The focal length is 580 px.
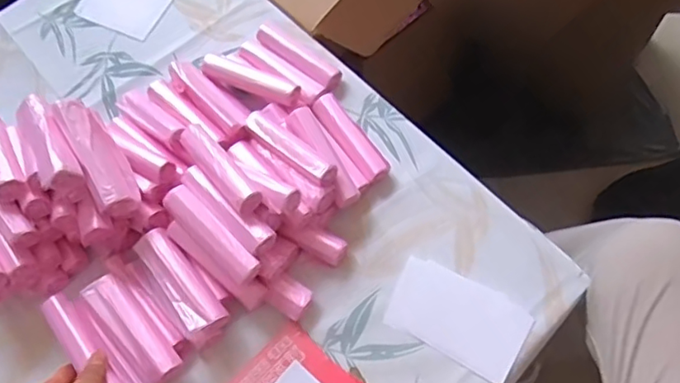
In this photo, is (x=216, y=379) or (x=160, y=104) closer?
(x=216, y=379)

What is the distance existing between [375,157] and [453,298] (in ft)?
0.582

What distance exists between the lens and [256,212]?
0.596m

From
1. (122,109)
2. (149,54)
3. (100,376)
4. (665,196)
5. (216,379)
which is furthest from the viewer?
(665,196)

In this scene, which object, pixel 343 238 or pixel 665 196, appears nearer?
pixel 343 238

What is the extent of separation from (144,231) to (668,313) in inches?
20.40

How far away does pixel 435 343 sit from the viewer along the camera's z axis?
59.7cm

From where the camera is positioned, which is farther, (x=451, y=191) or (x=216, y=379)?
(x=451, y=191)

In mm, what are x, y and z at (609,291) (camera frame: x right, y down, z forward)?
(267, 99, 579)

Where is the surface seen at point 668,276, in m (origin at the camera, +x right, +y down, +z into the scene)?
(0.307, 0.080, 0.546)

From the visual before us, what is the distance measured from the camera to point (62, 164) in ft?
1.820

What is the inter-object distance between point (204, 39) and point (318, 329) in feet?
1.360

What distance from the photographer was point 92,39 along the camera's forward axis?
0.781m

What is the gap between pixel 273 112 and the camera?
672mm

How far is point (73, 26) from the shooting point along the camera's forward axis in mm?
789

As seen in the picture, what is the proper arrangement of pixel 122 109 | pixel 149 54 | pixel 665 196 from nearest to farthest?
pixel 122 109
pixel 149 54
pixel 665 196

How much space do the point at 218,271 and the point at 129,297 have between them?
95mm

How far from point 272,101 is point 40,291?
32.4 centimetres

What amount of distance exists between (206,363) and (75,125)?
0.275 meters

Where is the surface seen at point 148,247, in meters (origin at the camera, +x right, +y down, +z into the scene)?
(-0.197, 0.058, 0.604)

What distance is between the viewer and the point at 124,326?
22.31 inches

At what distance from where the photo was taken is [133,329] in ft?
1.863

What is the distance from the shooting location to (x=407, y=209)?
2.159 ft
